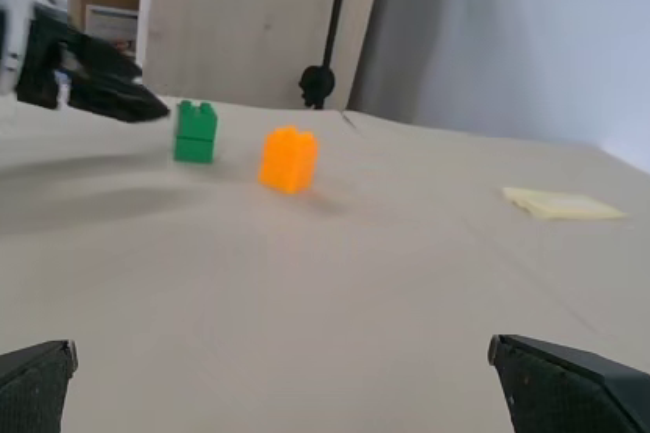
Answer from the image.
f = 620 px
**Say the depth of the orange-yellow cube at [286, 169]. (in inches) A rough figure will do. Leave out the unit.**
18

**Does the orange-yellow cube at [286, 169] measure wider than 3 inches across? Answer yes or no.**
no

